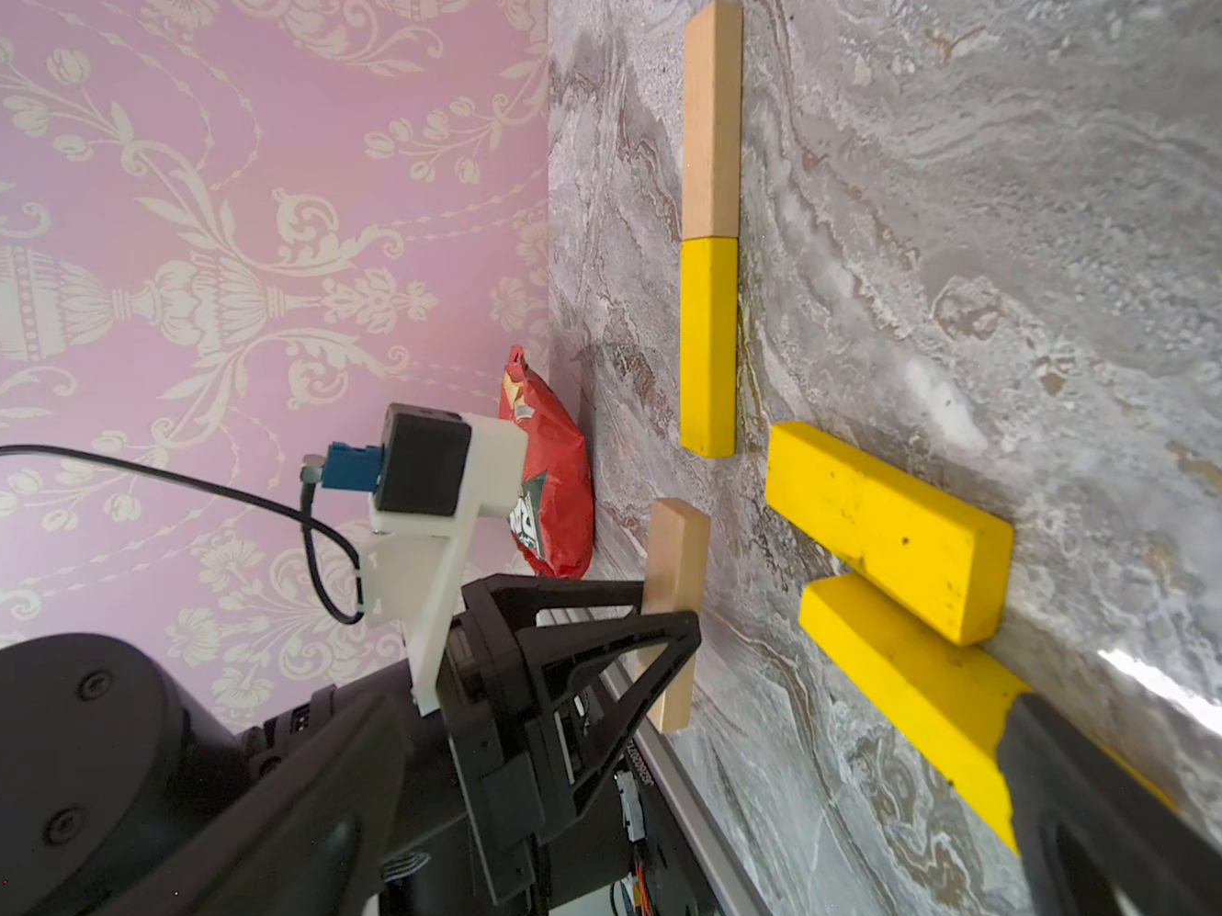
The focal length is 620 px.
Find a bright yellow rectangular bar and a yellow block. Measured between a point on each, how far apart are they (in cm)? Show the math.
Bright yellow rectangular bar: at (946, 694), depth: about 15.0 cm
Yellow block: at (928, 548), depth: about 16.4 cm
Offset across the image: about 3.0 cm
Depth offset = 16.4 - 15.0 = 1.4 cm
Distance = sqrt(offset across the image^2 + depth offset^2) = sqrt(3.0^2 + 1.4^2) = 3.3 cm
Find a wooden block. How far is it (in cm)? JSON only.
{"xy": [714, 31], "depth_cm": 25.6}
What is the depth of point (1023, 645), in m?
0.158
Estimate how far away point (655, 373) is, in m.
0.360
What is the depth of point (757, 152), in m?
0.256
